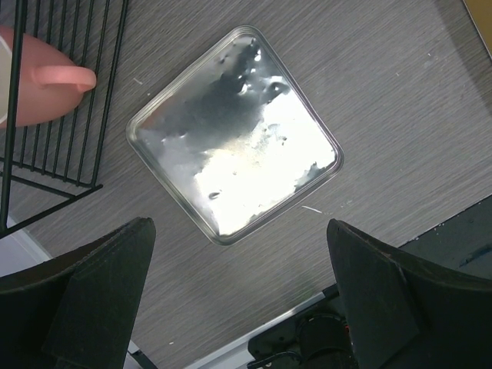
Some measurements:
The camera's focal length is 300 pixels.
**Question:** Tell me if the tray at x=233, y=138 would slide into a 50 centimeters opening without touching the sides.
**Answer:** Yes.

